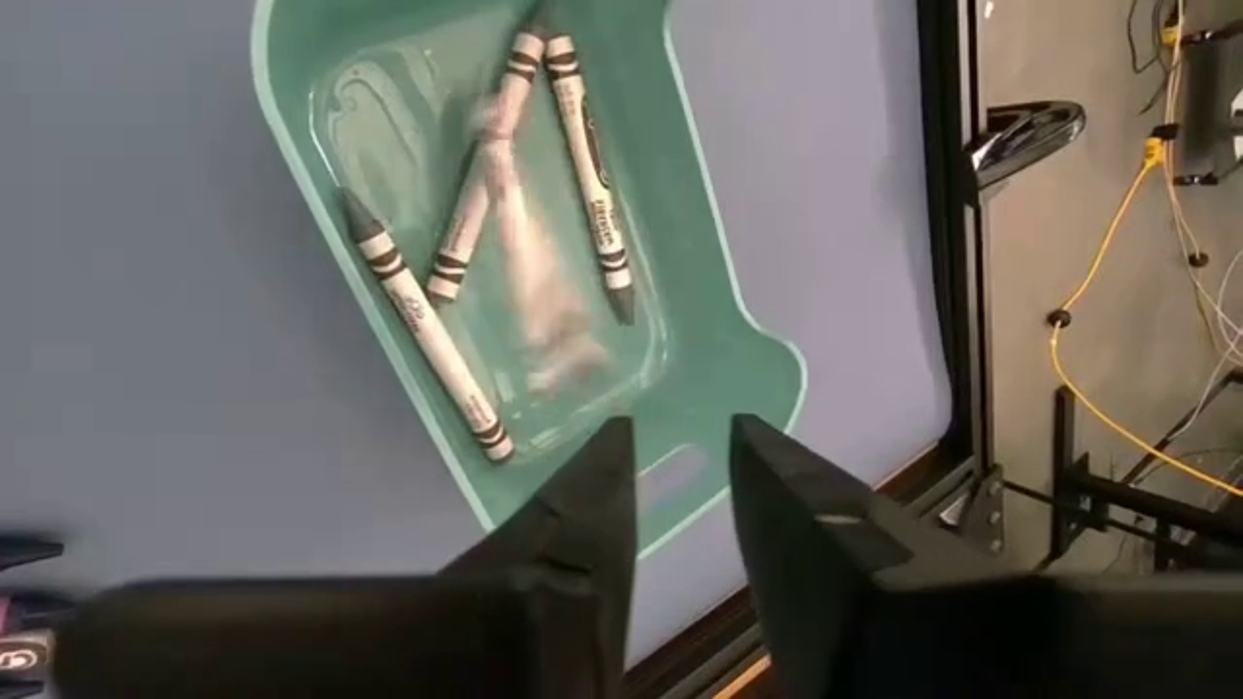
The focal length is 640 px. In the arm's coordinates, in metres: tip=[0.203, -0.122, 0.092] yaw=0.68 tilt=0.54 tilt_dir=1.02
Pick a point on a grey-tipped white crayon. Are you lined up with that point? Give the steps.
Grey-tipped white crayon: at (369, 232)
Spot straight below the gripper: (487, 352)
Error right in the picture ≈ -0.033 m
Error up in the picture ≈ 0.037 m
Picture right, in the arm's axes = (cos(yaw), sin(yaw)) = (cos(0.68), sin(0.68)) = (0.778, 0.629)
Picture up, in the arm's axes = (-sin(yaw), cos(yaw)) = (-0.629, 0.778)
Move = error right × picture right + error up × picture up = -0.033 × (0.778, 0.629) + 0.037 × (-0.629, 0.778) = (-0.049, 0.008) m
Goal = tip + move = (0.203, -0.122) + (-0.049, 0.008) = (0.154, -0.114) m
Distance to move = √((-0.049)² + 0.008²) = 0.050 m
Lined up (within 0.02 m)? 0.050 ≥ 0.02, so no
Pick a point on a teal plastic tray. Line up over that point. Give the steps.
Teal plastic tray: at (377, 68)
Spot straight below the gripper: (487, 352)
Error right in the picture ≈ -0.028 m
Error up in the picture ≈ 0.079 m
Picture right, in the arm's axes = (cos(yaw), sin(yaw)) = (cos(0.68), sin(0.68)) = (0.778, 0.629)
Picture up, in the arm's axes = (-sin(yaw), cos(yaw)) = (-0.629, 0.778)
Move = error right × picture right + error up × picture up = -0.028 × (0.778, 0.629) + 0.079 × (-0.629, 0.778) = (-0.071, 0.044) m
Goal = tip + move = (0.203, -0.122) + (-0.071, 0.044) = (0.132, -0.078) m
Distance to move = √((-0.071)² + 0.044²) = 0.084 m
Lined up before the move (within 0.02 m)? 0.084 ≥ 0.02, so no
